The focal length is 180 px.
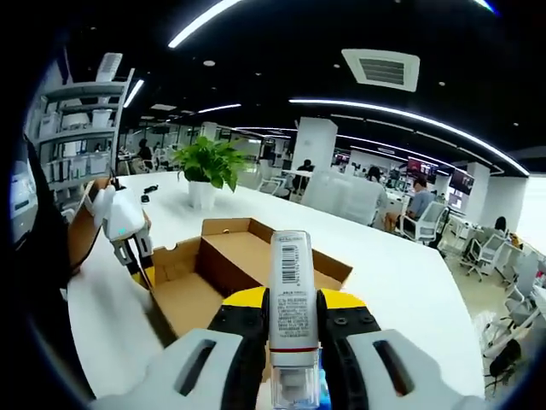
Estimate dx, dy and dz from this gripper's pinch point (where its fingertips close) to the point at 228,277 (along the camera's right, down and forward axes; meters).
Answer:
(-0.123, 0.078, 0.193)

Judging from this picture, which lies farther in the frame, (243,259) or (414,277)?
(414,277)

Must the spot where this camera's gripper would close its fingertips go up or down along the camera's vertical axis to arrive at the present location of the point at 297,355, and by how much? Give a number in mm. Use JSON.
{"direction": "down", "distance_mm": 22}

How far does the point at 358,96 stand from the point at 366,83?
0.804 m

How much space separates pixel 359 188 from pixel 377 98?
3013mm

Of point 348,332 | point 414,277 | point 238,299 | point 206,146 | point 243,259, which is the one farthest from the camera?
point 206,146

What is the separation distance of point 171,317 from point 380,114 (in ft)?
16.505

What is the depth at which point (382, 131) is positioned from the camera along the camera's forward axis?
4.537 m

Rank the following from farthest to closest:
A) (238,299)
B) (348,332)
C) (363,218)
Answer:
(363,218) > (238,299) > (348,332)

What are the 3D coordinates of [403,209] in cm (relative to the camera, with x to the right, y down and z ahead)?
(168.7, 1.1, 216.3)

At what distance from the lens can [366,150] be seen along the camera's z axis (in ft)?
15.800

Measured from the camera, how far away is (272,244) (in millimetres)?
123

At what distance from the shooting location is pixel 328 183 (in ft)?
3.759

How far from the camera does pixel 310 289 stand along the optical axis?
100mm

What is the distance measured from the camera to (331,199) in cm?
111.9

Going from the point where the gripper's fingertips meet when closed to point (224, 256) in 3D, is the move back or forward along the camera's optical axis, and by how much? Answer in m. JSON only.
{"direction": "forward", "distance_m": 0.191}

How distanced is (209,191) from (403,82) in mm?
2870

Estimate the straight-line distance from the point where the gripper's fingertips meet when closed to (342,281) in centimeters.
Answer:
25.2

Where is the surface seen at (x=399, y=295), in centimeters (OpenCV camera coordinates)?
(31.8, 24.3, 38.4)

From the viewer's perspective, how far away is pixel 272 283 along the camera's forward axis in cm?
10.4

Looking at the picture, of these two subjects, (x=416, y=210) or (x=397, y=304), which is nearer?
(x=397, y=304)

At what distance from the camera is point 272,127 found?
5170 millimetres

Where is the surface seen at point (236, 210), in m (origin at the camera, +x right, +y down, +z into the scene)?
(-0.234, 0.008, 0.842)

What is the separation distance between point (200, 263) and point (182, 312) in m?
0.140

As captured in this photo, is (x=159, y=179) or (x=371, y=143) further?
(x=371, y=143)

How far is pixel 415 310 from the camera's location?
32.1cm

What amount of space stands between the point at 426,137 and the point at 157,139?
8.467 meters
